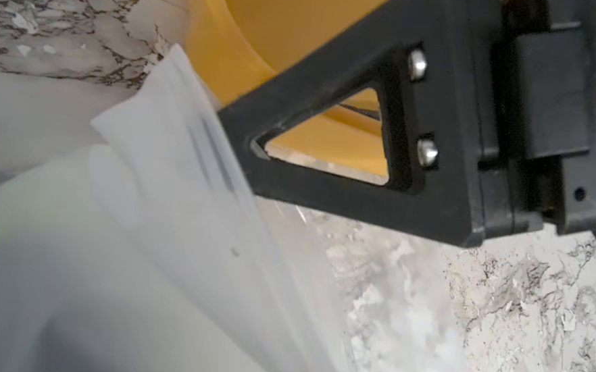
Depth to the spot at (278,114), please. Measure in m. 0.116
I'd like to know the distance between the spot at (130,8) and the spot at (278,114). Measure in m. 0.175
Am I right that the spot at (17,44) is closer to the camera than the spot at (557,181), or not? No
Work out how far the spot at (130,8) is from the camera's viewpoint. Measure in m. 0.260
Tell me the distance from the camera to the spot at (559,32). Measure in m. 0.089
